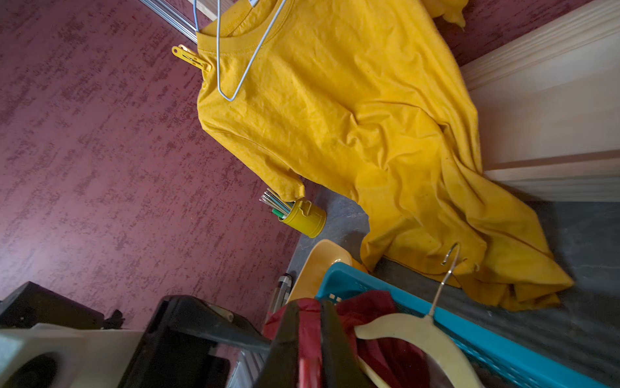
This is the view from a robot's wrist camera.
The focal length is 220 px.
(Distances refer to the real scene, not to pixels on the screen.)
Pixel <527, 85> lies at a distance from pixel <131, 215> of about 90 cm.
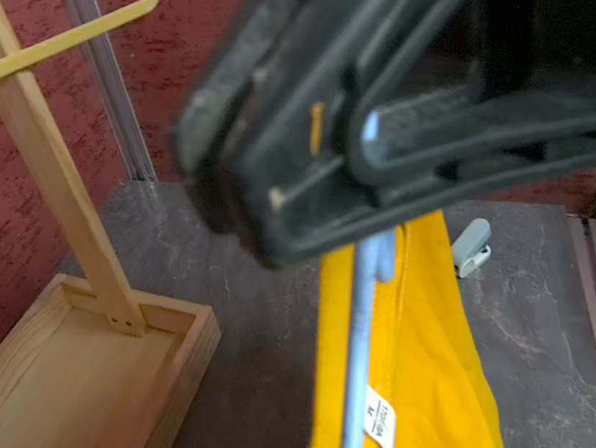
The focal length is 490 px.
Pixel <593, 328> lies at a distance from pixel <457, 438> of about 46 cm.
